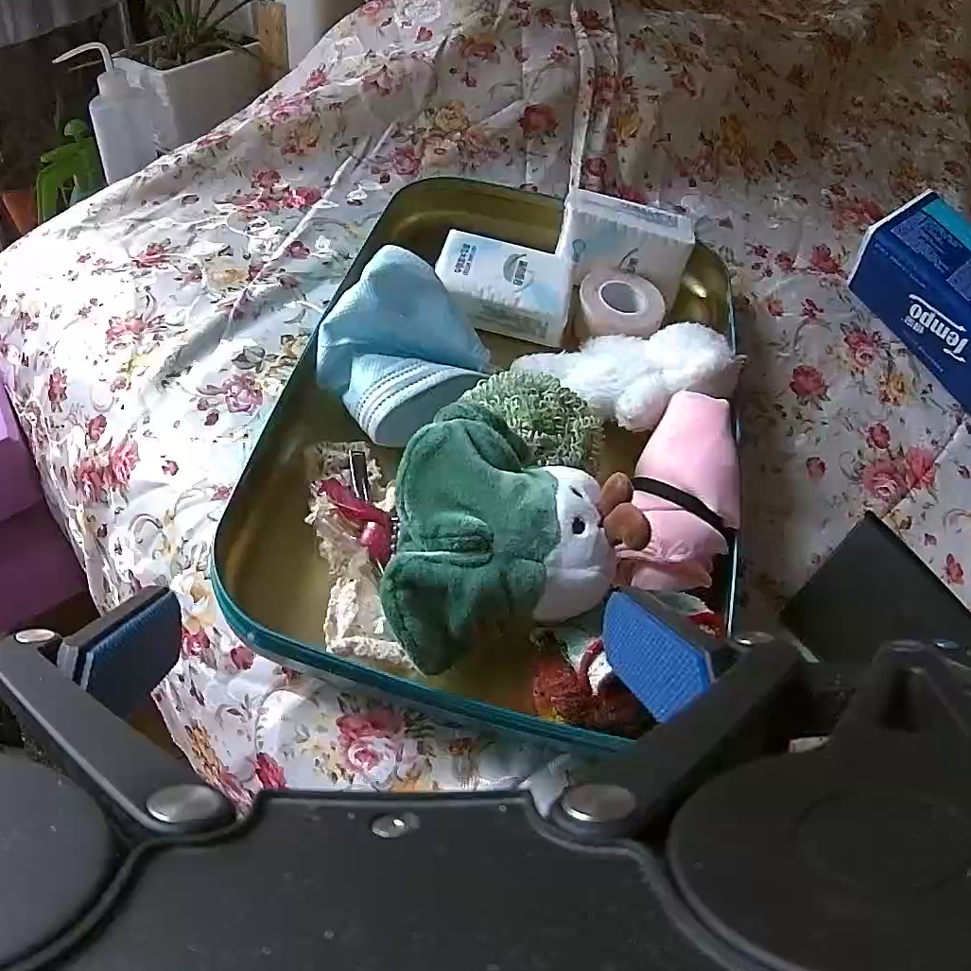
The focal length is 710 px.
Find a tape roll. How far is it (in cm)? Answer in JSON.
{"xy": [615, 297], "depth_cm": 36.8}
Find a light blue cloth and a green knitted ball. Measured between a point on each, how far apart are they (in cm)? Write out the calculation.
Light blue cloth: pixel (389, 343), depth ≈ 31.0 cm
Green knitted ball: pixel (539, 409), depth ≈ 28.1 cm
Difference across the image ≈ 6.8 cm
Depth difference = 31.0 − 28.1 = 2.9 cm
Straight-line distance = √(difference across the image² + depth difference²) = √(6.8² + 2.9²) = 7.4 cm
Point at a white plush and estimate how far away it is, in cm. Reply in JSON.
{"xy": [644, 373], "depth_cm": 30.9}
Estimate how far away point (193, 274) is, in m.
0.400
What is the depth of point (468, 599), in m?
0.217
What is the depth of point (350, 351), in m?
0.309
